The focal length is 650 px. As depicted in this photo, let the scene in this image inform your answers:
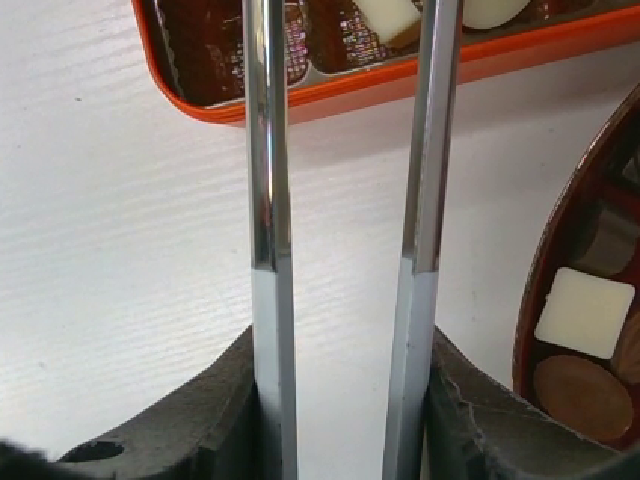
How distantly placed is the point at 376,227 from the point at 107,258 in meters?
0.112

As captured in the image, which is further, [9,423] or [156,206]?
[9,423]

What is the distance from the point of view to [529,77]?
234 mm

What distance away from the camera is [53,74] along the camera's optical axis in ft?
0.877

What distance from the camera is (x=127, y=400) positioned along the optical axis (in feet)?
0.912

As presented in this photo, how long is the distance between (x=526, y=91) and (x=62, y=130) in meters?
0.182

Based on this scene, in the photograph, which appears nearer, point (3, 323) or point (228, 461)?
point (228, 461)

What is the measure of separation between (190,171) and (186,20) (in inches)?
2.83

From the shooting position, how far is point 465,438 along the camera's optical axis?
3.14 inches

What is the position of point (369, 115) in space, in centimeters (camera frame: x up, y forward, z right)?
(4.7, 24.6, 1.9)

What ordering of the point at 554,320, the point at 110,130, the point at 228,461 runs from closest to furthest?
the point at 228,461, the point at 554,320, the point at 110,130

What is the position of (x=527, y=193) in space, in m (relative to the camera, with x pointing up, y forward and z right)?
(0.017, 0.239, 0.077)

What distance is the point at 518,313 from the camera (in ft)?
0.802

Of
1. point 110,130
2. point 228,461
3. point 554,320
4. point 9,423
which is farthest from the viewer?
point 9,423

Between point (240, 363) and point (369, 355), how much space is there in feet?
0.498

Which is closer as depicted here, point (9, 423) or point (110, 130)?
point (110, 130)

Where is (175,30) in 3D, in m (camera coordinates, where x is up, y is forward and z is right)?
(0.063, 0.201, -0.043)

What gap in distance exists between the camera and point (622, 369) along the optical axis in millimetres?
222

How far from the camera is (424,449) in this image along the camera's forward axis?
11.3 cm

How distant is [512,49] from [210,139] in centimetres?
12.3

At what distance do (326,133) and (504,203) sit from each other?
0.072 m

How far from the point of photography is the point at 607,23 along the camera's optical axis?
0.178m

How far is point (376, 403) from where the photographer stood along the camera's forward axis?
0.259 meters
